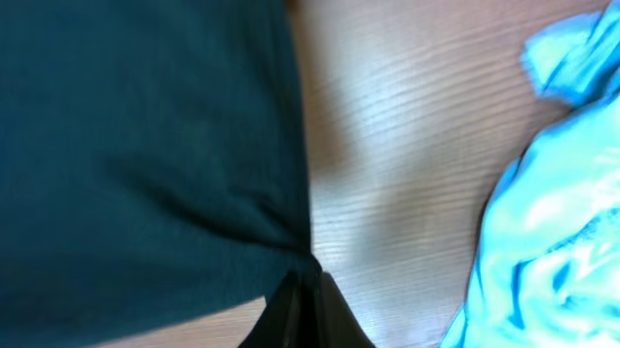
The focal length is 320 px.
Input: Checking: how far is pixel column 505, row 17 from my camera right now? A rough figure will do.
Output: 12 inches.
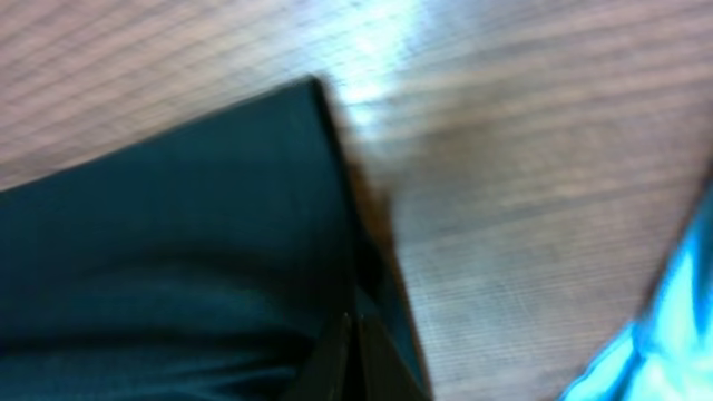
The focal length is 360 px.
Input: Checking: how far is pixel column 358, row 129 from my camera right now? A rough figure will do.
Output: 6 inches.
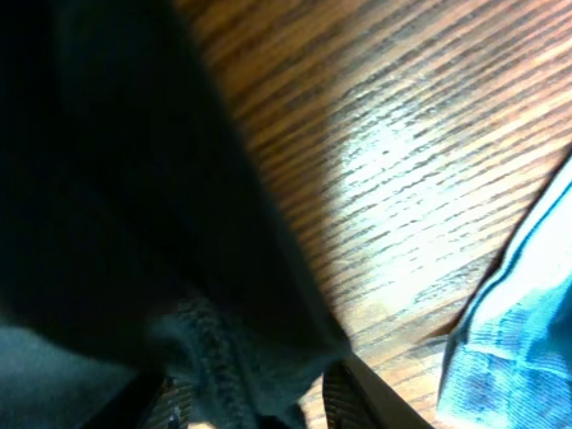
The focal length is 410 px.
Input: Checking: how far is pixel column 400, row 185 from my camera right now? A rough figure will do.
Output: 3 inches.
